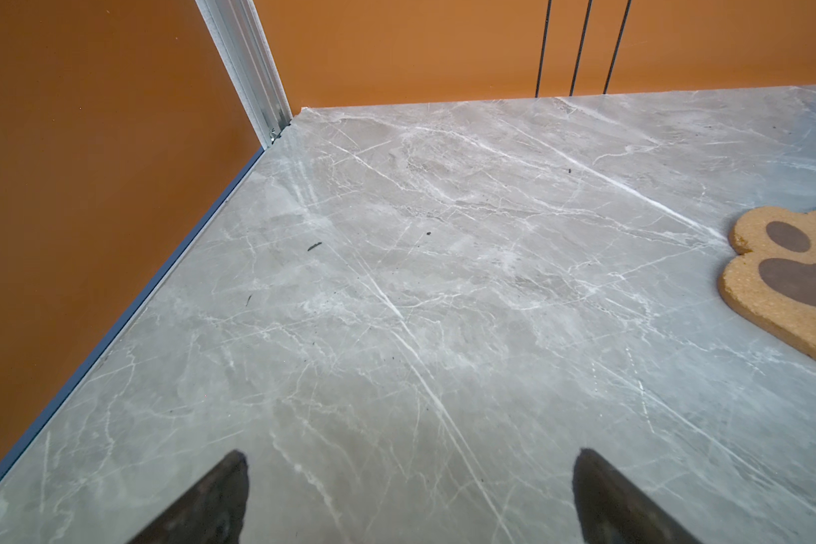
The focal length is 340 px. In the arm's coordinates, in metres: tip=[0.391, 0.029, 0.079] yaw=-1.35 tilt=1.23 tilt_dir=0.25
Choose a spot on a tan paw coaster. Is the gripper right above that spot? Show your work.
Tan paw coaster: pixel (781, 280)
Where the gripper would land: (424, 522)
Error right in the image ~ 0.199 m
Error up in the image ~ 0.094 m
Image right, in the arm's axes = (cos(yaw), sin(yaw)) = (cos(-1.35), sin(-1.35)) = (0.219, -0.976)
Image up, in the arm's axes = (-sin(yaw), cos(yaw)) = (0.976, 0.219)
Move = error right * image right + error up * image up = 0.199 * (0.219, -0.976) + 0.094 * (0.976, 0.219) = (0.135, -0.174) m
Target = tip + move = (0.391, 0.029) + (0.135, -0.174) = (0.526, -0.145) m
Distance to move = sqrt(0.135**2 + (-0.174)**2) = 0.220 m
Lined up (within 0.02 m)? 0.220 >= 0.02, so no
